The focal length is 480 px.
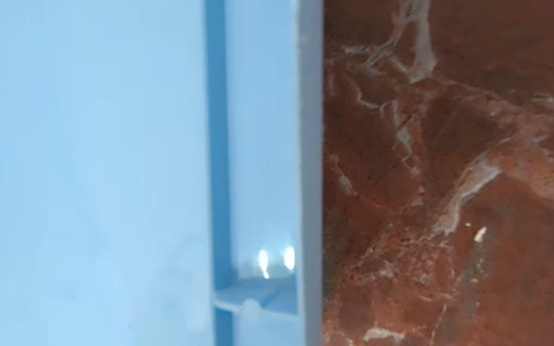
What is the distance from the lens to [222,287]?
9.9cm

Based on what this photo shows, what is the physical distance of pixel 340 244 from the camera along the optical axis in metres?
0.176

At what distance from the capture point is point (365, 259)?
0.574 ft

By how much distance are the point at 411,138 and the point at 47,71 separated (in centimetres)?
11.4

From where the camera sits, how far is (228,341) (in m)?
0.099

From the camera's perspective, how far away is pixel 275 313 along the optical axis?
0.091 meters

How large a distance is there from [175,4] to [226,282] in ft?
0.177

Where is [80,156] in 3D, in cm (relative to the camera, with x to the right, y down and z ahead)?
(-4.5, -0.3, 11.8)

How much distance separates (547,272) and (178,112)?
13.9cm

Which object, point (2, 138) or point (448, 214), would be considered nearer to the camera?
point (2, 138)

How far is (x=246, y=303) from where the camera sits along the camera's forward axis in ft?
0.310

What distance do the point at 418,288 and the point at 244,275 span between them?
9.6 cm

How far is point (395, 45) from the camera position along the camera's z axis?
172 millimetres

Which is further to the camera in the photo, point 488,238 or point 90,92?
point 488,238

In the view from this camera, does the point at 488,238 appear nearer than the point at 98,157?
No

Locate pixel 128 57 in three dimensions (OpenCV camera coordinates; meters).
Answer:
(-0.032, -0.022, 0.111)

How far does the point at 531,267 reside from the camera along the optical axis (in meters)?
0.166
